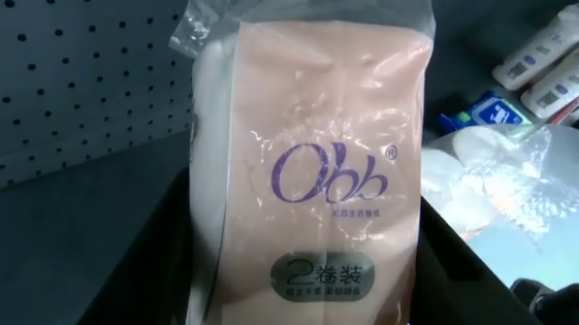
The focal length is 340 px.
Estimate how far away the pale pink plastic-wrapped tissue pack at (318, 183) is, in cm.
9.2
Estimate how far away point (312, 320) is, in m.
0.09
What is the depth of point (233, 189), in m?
0.09
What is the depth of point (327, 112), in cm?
8.5
